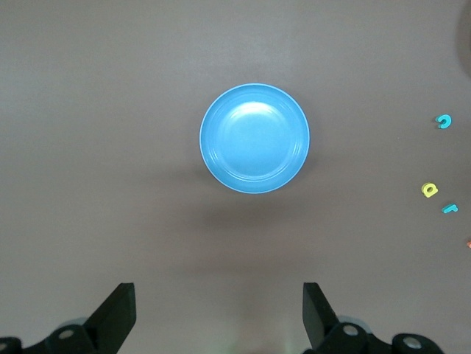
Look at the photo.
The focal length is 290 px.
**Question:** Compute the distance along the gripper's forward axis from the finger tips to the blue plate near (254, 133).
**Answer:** 373 mm

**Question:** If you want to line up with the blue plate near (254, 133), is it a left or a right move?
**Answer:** right

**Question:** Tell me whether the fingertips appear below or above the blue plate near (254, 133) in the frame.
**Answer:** below

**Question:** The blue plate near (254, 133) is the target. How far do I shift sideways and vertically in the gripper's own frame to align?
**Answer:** 40 mm to the right, 116 mm up

